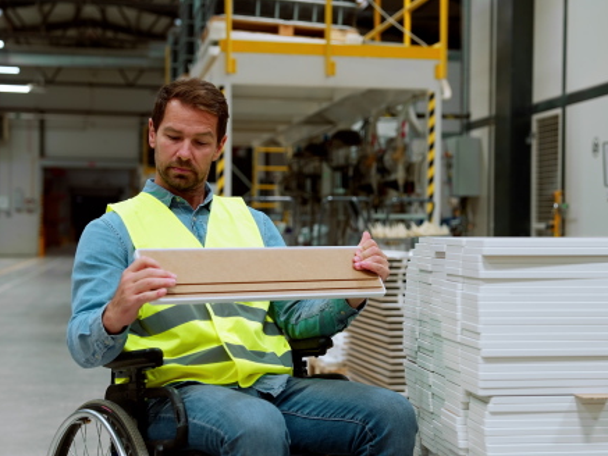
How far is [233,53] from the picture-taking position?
24.1 feet

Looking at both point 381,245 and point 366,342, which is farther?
point 381,245

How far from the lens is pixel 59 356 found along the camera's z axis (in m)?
7.52

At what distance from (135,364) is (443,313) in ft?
2.90

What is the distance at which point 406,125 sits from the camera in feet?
30.9

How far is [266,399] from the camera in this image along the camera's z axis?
7.99ft

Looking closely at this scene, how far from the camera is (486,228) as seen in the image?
42.9 feet

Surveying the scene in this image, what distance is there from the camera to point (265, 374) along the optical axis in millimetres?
2462

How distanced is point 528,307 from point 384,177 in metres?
8.11

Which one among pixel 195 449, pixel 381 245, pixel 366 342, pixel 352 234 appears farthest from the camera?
pixel 352 234

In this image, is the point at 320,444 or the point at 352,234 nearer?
the point at 320,444

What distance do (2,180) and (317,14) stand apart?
1864cm

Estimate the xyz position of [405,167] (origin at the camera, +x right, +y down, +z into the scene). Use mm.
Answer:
(1179, -703, 9819)

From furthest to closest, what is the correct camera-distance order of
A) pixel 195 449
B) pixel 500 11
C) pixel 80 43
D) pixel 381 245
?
pixel 80 43 → pixel 500 11 → pixel 381 245 → pixel 195 449

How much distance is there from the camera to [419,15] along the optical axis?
1795cm

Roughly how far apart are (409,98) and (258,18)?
175 centimetres

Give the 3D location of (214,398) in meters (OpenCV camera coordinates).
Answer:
(-0.23, 0.44, 2.22)

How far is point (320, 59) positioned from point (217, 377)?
18.4ft

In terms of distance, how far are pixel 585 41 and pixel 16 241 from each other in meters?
18.7

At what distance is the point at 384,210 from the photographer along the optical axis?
10506mm

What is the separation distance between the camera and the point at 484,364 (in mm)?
2182

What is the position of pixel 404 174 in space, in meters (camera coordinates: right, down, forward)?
(1.16, -0.62, 9.83)

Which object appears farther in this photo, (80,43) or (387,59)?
(80,43)
